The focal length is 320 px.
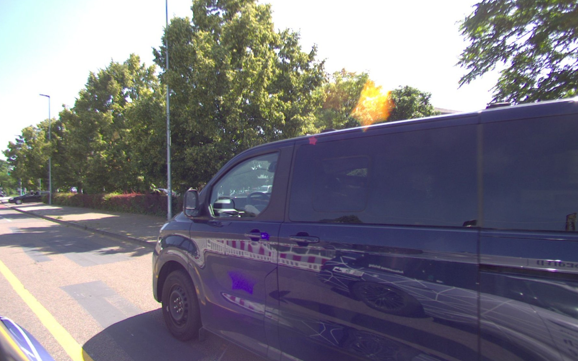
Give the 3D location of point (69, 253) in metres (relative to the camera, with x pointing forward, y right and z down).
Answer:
(7.79, -5.36, 1.73)

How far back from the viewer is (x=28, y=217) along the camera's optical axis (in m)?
19.5

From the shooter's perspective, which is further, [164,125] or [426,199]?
[164,125]

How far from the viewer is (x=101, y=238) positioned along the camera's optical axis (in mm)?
10578

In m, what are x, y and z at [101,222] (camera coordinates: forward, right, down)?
(14.08, -8.25, 1.82)

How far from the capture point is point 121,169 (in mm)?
21532

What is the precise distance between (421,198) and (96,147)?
2335 centimetres

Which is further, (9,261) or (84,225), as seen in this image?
(84,225)

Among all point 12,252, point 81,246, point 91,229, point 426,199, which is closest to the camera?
point 426,199

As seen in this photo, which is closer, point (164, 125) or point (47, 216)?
point (164, 125)

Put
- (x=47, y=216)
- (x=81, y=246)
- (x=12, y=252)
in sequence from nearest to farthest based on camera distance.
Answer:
(x=12, y=252), (x=81, y=246), (x=47, y=216)

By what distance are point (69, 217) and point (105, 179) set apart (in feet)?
18.9

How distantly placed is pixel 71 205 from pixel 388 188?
2959cm

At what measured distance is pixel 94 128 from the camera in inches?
892

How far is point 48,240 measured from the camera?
9936 millimetres

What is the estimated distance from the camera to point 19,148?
42344mm

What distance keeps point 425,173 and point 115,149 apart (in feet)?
79.4

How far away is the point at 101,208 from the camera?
67.6 ft

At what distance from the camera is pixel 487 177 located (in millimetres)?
1513

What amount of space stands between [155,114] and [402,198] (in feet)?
54.1

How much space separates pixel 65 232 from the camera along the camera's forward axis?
12.2 metres

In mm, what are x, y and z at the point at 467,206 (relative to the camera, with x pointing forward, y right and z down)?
(1600, 884, 125)

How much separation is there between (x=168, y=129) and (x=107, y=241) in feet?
18.8
